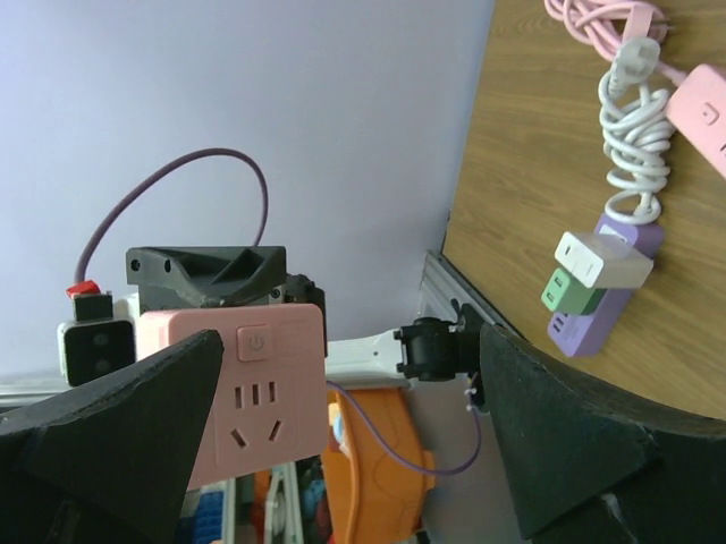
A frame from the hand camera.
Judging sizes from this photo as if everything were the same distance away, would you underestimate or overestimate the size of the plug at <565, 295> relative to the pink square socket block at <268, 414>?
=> Underestimate
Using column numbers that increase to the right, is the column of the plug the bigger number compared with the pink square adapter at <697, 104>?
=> No
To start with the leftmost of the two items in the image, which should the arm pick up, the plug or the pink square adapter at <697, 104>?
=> The plug
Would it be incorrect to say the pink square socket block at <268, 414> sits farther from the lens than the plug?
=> Yes
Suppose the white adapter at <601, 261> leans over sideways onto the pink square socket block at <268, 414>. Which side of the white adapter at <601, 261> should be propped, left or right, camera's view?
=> Left
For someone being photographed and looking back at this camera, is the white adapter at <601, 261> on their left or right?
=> Left
